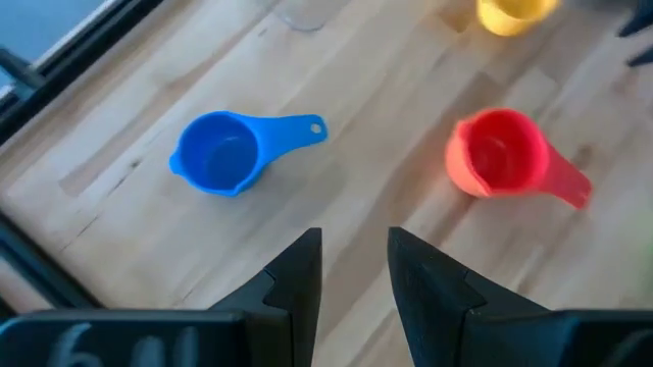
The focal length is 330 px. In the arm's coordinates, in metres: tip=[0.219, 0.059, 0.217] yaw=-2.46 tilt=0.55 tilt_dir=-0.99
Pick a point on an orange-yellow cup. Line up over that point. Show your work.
Orange-yellow cup: at (504, 21)
Where the gripper would land: (326, 251)
Error right in the picture ≈ 0.193 m
Error up in the picture ≈ 0.244 m
Picture right, in the arm's axes = (cos(yaw), sin(yaw)) = (cos(-2.46), sin(-2.46)) = (-0.777, -0.630)
Picture up, in the arm's axes = (-sin(yaw), cos(yaw)) = (0.630, -0.777)
Move = error right × picture right + error up × picture up = 0.193 × (-0.777, -0.630) + 0.244 × (0.630, -0.777) = (0.004, -0.311) m
Target = tip + move = (0.219, 0.059) + (0.004, -0.311) = (0.223, -0.252) m
Distance to move = √(0.004² + (-0.311)²) = 0.311 m
Lined up to begin with (within 0.02 m)? 0.311 ≥ 0.02, so no
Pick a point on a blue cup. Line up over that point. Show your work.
Blue cup: at (232, 143)
Where the gripper would land: (326, 251)
Error right in the picture ≈ -0.097 m
Error up in the picture ≈ 0.110 m
Picture right, in the arm's axes = (cos(yaw), sin(yaw)) = (cos(-2.46), sin(-2.46)) = (-0.777, -0.630)
Picture up, in the arm's axes = (-sin(yaw), cos(yaw)) = (0.630, -0.777)
Move = error right × picture right + error up × picture up = -0.097 × (-0.777, -0.630) + 0.110 × (0.630, -0.777) = (0.145, -0.024) m
Target = tip + move = (0.219, 0.059) + (0.145, -0.024) = (0.364, 0.035) m
Distance to move = √(0.145² + (-0.024)²) = 0.147 m
Lined up to begin with (within 0.02 m)? 0.147 ≥ 0.02, so no
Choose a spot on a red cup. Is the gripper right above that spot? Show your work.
Red cup: at (504, 162)
Where the gripper would land: (326, 251)
Error right in the picture ≈ 0.191 m
Error up in the picture ≈ 0.093 m
Picture right, in the arm's axes = (cos(yaw), sin(yaw)) = (cos(-2.46), sin(-2.46)) = (-0.777, -0.630)
Picture up, in the arm's axes = (-sin(yaw), cos(yaw)) = (0.630, -0.777)
Move = error right × picture right + error up × picture up = 0.191 × (-0.777, -0.630) + 0.093 × (0.630, -0.777) = (-0.090, -0.193) m
Target = tip + move = (0.219, 0.059) + (-0.090, -0.193) = (0.129, -0.134) m
Distance to move = √((-0.090)² + (-0.193)²) = 0.213 m
Lined up (within 0.02 m)? 0.213 ≥ 0.02, so no
